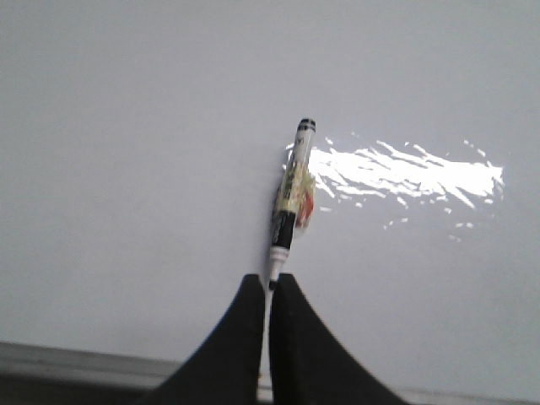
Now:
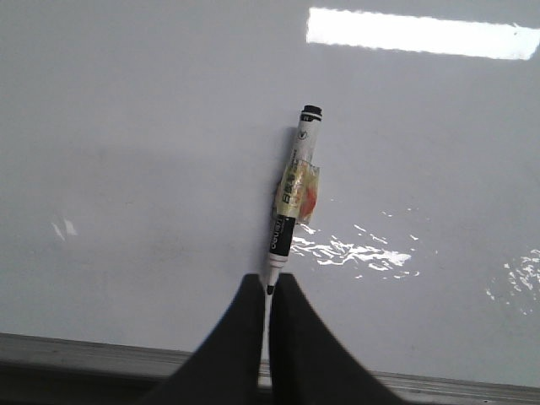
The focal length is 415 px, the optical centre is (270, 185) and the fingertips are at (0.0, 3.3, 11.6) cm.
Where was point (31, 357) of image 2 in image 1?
[13, 367]
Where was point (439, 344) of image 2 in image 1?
[444, 353]
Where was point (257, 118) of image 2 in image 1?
[258, 138]
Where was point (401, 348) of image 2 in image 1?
[405, 358]
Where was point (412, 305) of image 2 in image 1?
[412, 310]
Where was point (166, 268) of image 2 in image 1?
[167, 271]
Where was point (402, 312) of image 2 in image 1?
[403, 318]
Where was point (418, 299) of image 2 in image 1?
[419, 305]
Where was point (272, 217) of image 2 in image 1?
[272, 221]
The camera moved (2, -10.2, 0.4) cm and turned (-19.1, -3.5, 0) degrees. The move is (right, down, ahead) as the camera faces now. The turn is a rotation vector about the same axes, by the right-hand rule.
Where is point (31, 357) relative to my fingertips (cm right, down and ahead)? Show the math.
In image 1: (13, 367)
Lens distortion: small
Without the rotation = (13, 367) rotated by (19.1, 3.5, 0) degrees = (65, 215)
Parallax in y = 215 - 357 = -142 px
Pixels from centre = 215 - 185 = 30 px
Depth = (focal length * move down - pixels from centre * move ahead) / parallax = (415 * (-10.2) - 30 * 0.4) / (-142) = (-4233 - 12) / (-142) = -4245 / (-142) = 29.9 cm
Right of the camera: about -17.0 cm
Down from the camera: about 12.2 cm
Offset = (right, down, depth) - fingertips = (-17.0, 12.2, 29.9) - (0.0, 3.3, 11.6) = (-17.0, 8.9, 18.3) cm
Between the fingers? no
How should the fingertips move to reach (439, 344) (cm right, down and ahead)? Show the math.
In image 1: (444, 353)
Lens distortion: small
Without the rotation = (444, 353) rotated by (19.1, 3.5, 0) degrees = (461, 209)
Parallax in y = 209 - 344 = -135 px
Pixels from centre = 209 - 185 = 24 px
Depth = (focal length * move down - pixels from centre * move ahead) / parallax = (415 * (-10.2) - 24 * 0.4) / (-135) = (-4233 - 9.6) / (-135) = -4242.6 / (-135) = 31.4 cm
Right of the camera: about 12.6 cm
Down from the camera: about 11.9 cm
Offset = (right, down, depth) - fingertips = (12.6, 11.9, 31.4) - (0.0, 3.3, 11.6) = (12.6, 8.6, 19.8) cm
Between the fingers? no
